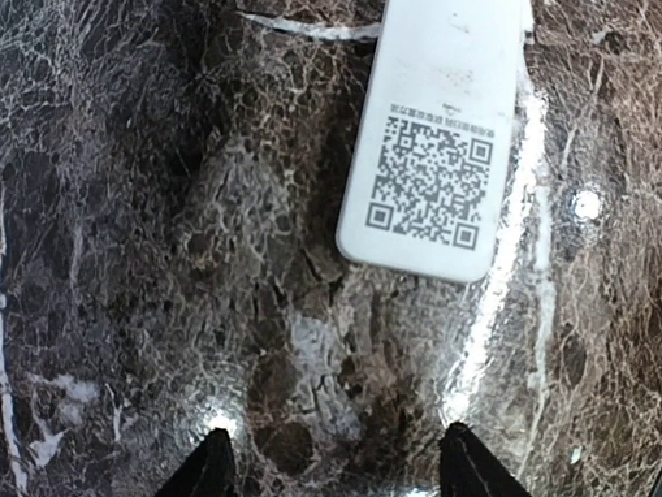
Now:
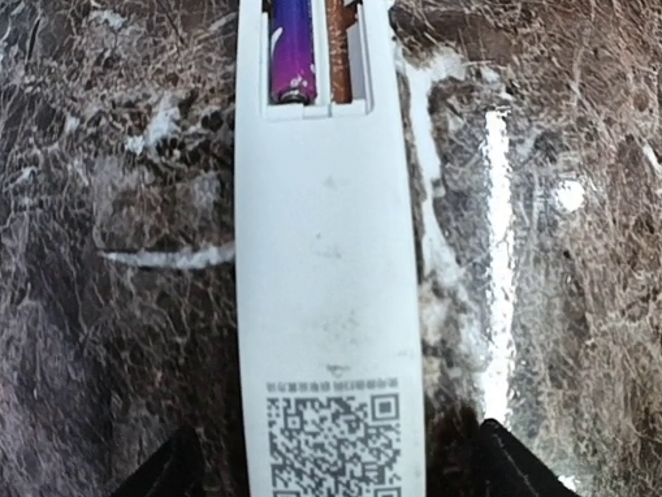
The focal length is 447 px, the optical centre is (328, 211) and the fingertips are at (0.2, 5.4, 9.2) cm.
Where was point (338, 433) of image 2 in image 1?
[440, 161]
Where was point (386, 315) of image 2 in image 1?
[494, 82]
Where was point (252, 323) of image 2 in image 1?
[391, 54]
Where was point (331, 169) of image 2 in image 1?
out of view
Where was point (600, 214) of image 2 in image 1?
[646, 104]
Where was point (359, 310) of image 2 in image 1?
[476, 72]
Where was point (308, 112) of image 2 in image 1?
out of view
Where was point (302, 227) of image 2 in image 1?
[443, 5]
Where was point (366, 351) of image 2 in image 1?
[475, 103]
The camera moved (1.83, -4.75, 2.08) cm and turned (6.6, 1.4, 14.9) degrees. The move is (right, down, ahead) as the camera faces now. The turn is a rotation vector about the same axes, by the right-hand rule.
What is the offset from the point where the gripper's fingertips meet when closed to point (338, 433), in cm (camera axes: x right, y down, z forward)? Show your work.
In image 1: (440, 161)
Lens distortion: too large to triangulate
Depth by eye ~ 7.7 cm
Right of the camera ~ 0.2 cm
Down from the camera ~ 4.2 cm
From the fingertips = (right, down, depth) - fingertips = (0.2, 4.2, 7.7) - (0.2, 5.4, 9.2) = (0.0, -1.2, -1.5) cm
Between the fingers? maybe
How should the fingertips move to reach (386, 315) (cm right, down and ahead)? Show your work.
In image 1: (494, 82)
Lens distortion: too large to triangulate
Depth by eye ~ 8.2 cm
Right of the camera = (x - centre x) * depth / focal length = (386 - 328) * 8.2 / 447 = 1.1 cm
Down from the camera = (y - centre y) * depth / focal length = (315 - 211) * 8.2 / 447 = 1.9 cm
From the fingertips = (right, down, depth) - fingertips = (1.1, 1.9, 8.2) - (0.2, 5.4, 9.2) = (0.9, -3.5, -1.0) cm
Between the fingers? no
